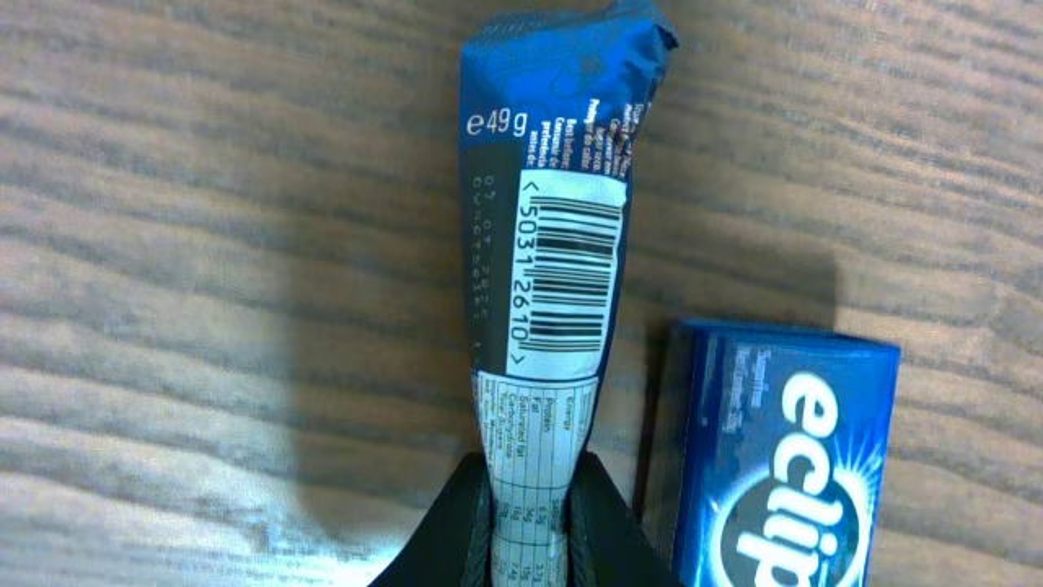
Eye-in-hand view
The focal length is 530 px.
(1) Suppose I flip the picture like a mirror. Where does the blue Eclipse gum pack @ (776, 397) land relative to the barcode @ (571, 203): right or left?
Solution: left
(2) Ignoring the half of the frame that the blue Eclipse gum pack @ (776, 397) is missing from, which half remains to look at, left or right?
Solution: right
